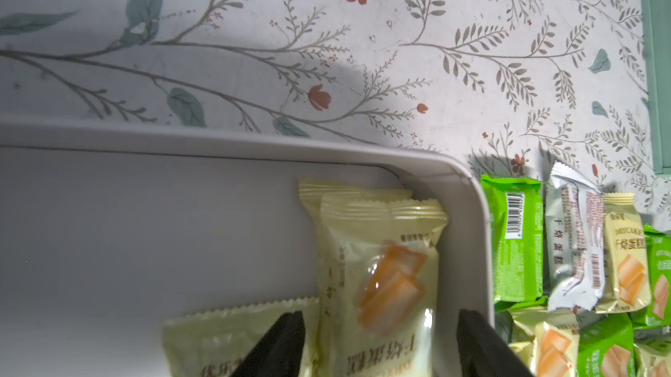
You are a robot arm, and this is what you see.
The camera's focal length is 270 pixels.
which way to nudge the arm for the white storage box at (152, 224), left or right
Left.
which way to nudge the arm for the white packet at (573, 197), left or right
Right.
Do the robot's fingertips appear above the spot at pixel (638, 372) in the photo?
Yes.
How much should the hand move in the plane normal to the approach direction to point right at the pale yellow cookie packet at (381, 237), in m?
Right 0.002 metres, up 0.026 metres.
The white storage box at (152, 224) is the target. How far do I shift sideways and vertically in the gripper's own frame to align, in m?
Left 0.084 metres, up 0.026 metres.
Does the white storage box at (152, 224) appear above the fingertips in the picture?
Yes.
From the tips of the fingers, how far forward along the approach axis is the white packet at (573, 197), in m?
Approx. 0.086 metres.
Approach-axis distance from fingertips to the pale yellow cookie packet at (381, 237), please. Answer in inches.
Approx. 0.5 inches.
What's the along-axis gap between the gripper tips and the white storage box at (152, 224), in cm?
Approx. 2.0 centimetres.
